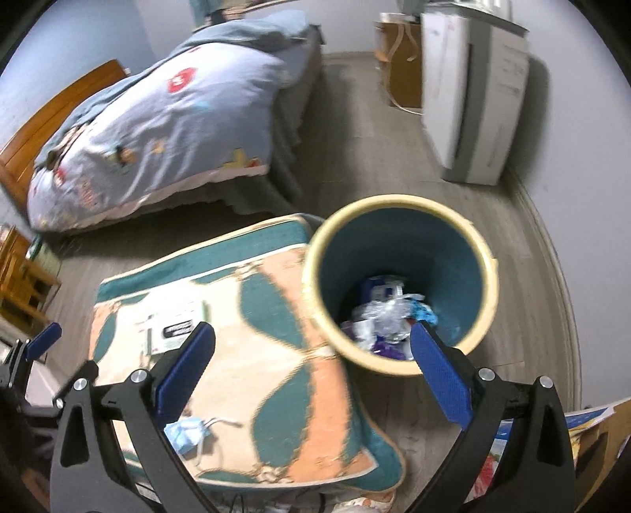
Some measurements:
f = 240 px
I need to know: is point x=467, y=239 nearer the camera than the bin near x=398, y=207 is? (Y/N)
Y.
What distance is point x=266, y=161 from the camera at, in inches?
16.6 inches.
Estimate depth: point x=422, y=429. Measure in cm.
36.8 centimeters.
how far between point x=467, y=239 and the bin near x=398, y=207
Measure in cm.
11.8 centimeters.
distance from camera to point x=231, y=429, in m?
0.239 meters.
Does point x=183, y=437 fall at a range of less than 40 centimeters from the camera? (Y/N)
Y.
